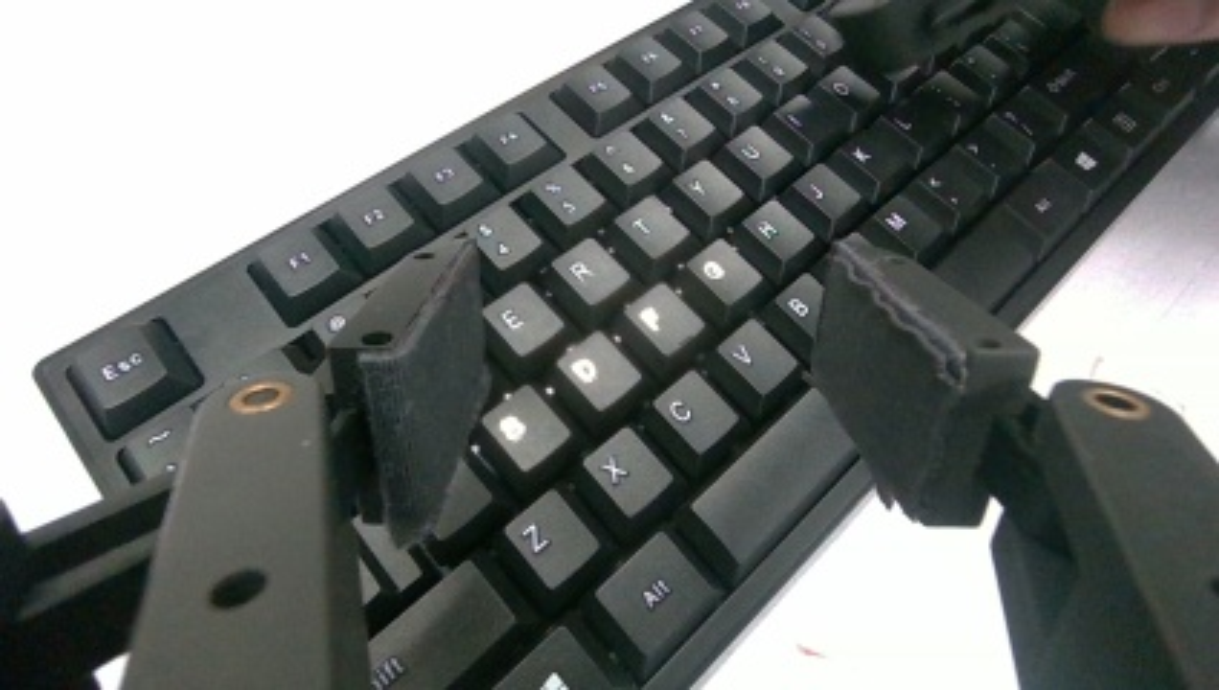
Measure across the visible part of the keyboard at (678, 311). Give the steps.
Actual size ~ 13.1 cm
Edges: (550, 81), (811, 551)
Apparent size = sqrt((811 - 550)**2 + (551 - 81)**2) = 538 px
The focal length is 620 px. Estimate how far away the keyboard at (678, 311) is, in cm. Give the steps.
Distance from the camera = focal length * actual size / apparent size = 620 * 13.1 / 538 = 15.1 cm
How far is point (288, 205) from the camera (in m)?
0.16
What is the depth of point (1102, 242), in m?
0.18
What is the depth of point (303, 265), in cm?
13.1
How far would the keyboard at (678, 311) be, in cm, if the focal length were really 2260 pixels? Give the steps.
Distance from the camera = focal length * actual size / apparent size = 2260 * 13.1 / 538 = 55.0 cm
